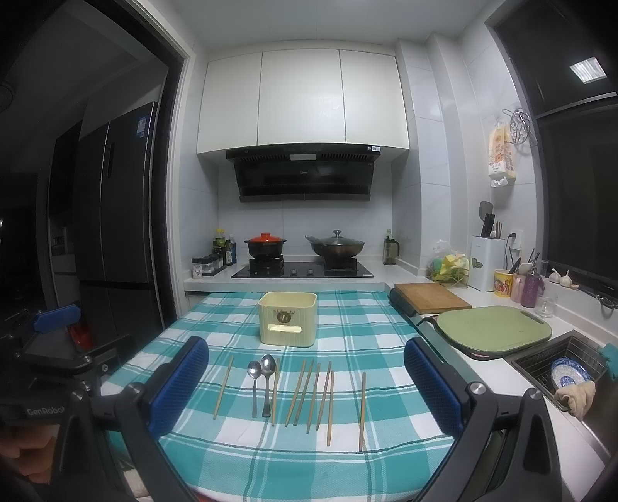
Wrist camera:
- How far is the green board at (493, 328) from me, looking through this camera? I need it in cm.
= 49.7
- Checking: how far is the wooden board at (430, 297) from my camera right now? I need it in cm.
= 77.7
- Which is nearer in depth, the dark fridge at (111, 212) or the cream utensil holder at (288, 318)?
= cream utensil holder
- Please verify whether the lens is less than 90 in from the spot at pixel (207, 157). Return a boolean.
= true
